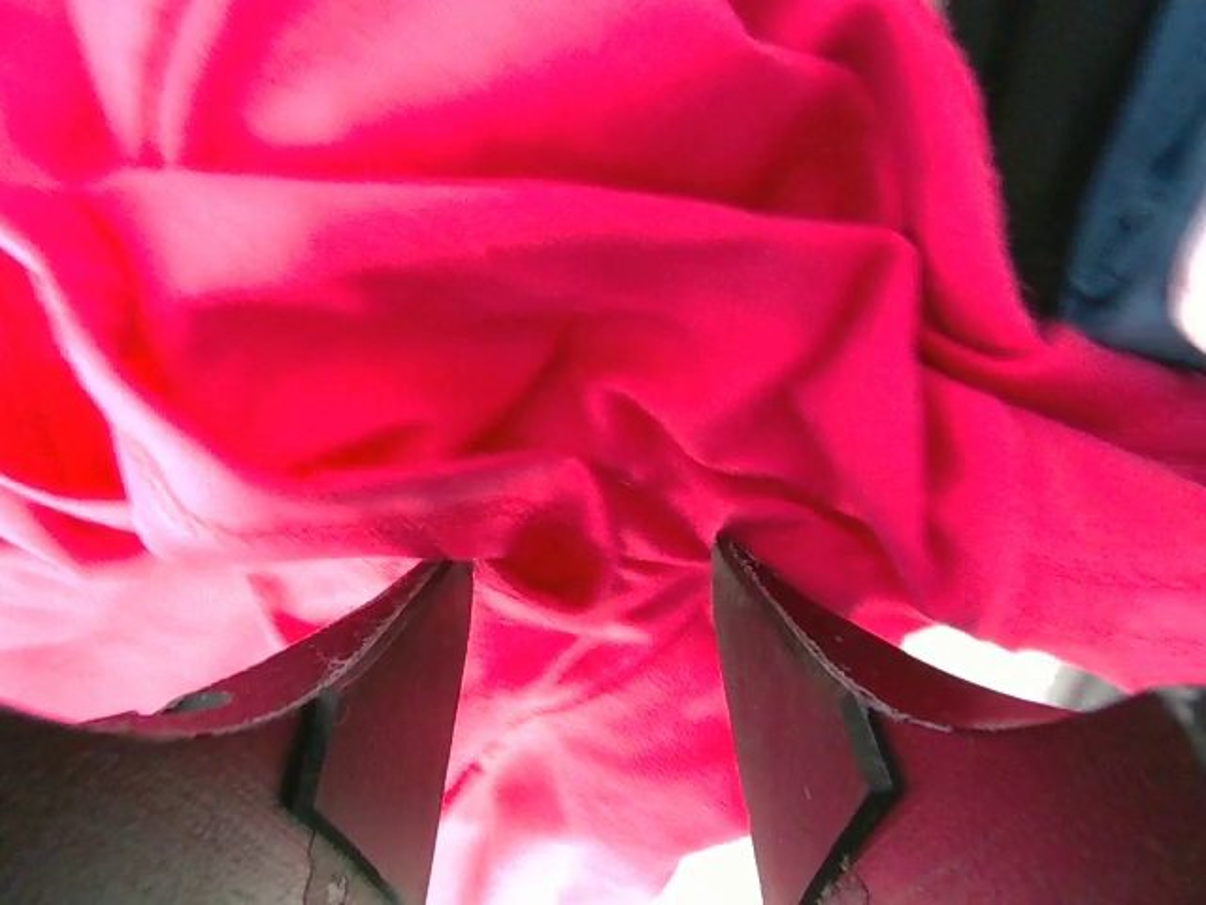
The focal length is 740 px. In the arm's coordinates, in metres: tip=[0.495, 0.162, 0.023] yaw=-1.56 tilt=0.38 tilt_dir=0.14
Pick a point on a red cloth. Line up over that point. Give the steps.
Red cloth: at (547, 291)
Where the gripper would land: (590, 557)
Error right in the picture ≈ -0.005 m
Error up in the picture ≈ 0.057 m
Picture right, in the arm's axes = (cos(yaw), sin(yaw)) = (cos(-1.56), sin(-1.56)) = (0.011, -1.000)
Picture up, in the arm's axes = (-sin(yaw), cos(yaw)) = (1.000, 0.011)
Move = error right × picture right + error up × picture up = -0.005 × (0.011, -1.000) + 0.057 × (1.000, 0.011) = (0.057, 0.006) m
Target = tip + move = (0.495, 0.162) + (0.057, 0.006) = (0.552, 0.168) m
Distance to move = √(0.057² + 0.006²) = 0.057 m
Lined up before the move (within 0.02 m)? 0.057 ≥ 0.02, so no
